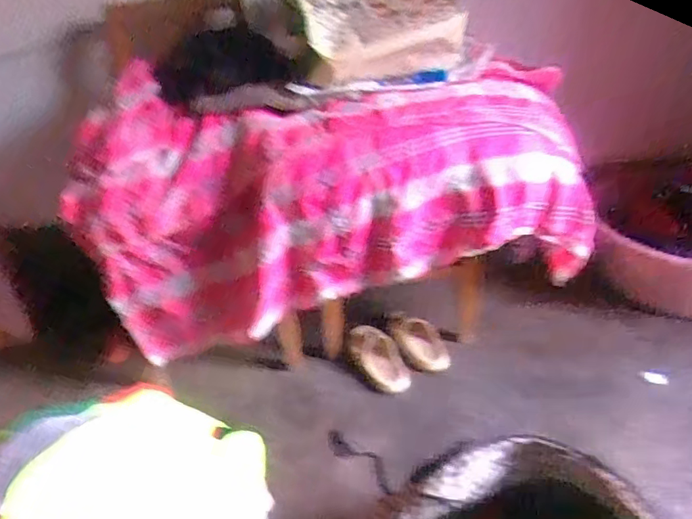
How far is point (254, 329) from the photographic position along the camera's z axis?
112.7 centimetres

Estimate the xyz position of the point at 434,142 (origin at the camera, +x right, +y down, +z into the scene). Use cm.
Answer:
(15.9, -21.1, 96.3)

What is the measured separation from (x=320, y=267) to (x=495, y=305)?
0.61m

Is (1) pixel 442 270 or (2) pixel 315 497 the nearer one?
(2) pixel 315 497

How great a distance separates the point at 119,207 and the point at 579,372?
42.49 inches

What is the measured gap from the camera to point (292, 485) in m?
1.00

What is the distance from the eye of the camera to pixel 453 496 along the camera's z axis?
809mm

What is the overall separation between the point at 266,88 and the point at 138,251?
0.42 metres

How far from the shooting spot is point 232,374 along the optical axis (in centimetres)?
122.7

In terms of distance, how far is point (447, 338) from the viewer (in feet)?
4.53

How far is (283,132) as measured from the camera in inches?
37.68

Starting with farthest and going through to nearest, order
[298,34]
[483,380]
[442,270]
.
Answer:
[483,380] → [442,270] → [298,34]

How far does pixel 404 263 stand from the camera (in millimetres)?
1044

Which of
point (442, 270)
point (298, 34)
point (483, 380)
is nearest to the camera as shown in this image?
point (298, 34)

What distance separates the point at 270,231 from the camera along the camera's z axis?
104.9 cm

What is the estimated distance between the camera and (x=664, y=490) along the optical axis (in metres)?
0.99

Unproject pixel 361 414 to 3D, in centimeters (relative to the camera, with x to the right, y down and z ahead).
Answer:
(3.4, 35.0, 118.7)

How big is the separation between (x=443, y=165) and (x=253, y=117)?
0.36 m

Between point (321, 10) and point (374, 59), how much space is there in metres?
0.14

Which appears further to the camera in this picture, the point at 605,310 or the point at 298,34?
the point at 605,310

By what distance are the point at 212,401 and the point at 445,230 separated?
66.2 centimetres

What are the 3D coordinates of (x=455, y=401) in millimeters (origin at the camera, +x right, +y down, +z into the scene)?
(246, 322, 1210)

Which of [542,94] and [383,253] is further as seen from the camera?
[542,94]
